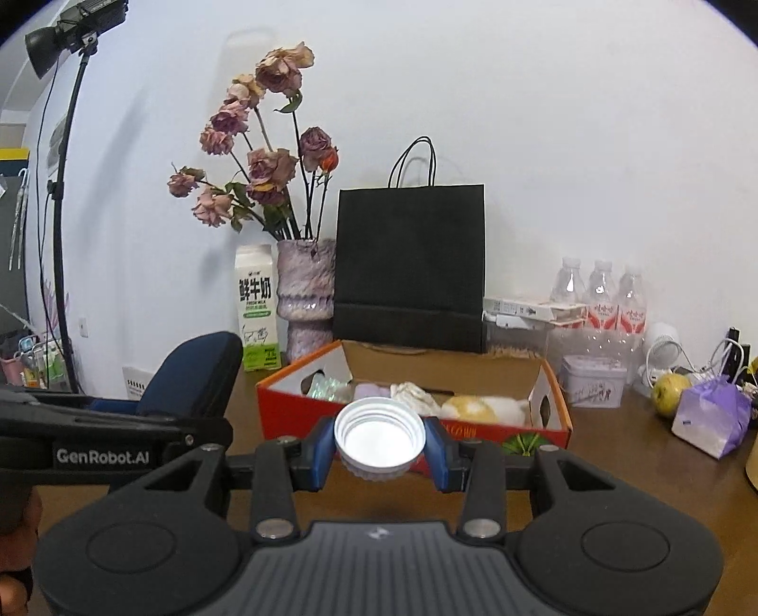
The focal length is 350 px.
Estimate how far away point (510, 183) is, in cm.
56.3
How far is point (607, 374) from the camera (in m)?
0.456
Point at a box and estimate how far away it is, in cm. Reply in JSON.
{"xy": [443, 373], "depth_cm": 53.2}
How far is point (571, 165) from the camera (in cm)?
51.4
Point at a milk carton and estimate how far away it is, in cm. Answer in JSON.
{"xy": [254, 264], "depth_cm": 59.8}
